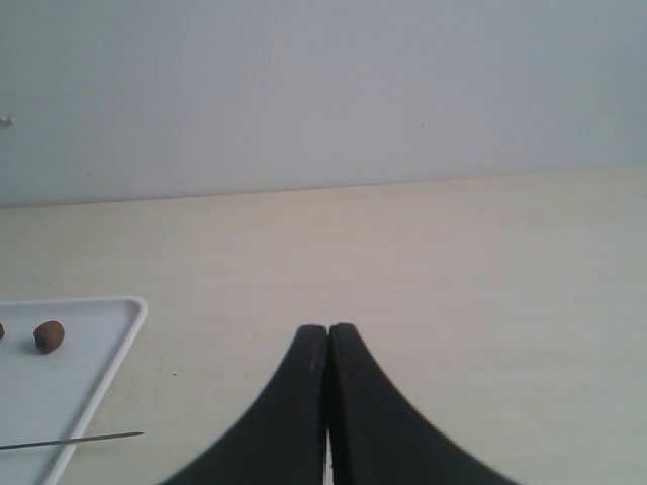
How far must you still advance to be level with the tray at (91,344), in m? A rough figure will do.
0.28 metres.
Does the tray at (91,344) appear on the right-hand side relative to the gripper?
No.
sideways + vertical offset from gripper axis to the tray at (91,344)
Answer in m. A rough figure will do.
Left 0.20 metres; down 0.18 metres.
